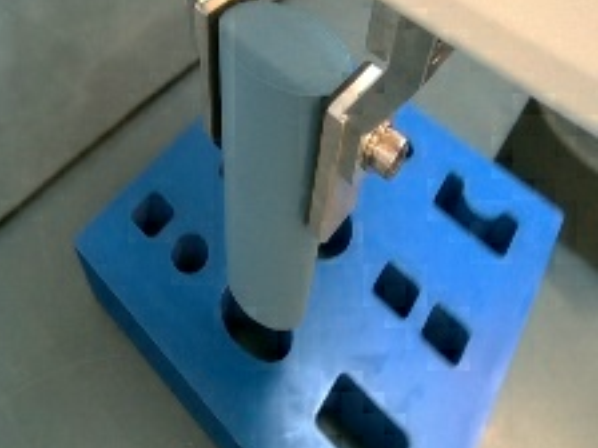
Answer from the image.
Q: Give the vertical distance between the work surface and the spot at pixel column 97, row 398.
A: ~0.0 inches.
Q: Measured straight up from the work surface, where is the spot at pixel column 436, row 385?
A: ~1.9 inches.
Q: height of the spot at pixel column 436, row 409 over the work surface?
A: ~1.9 inches.
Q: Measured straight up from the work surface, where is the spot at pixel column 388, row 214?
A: ~1.9 inches.
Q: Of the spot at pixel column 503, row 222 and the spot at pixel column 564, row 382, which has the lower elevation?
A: The spot at pixel column 564, row 382.
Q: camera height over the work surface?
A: ~10.2 inches.
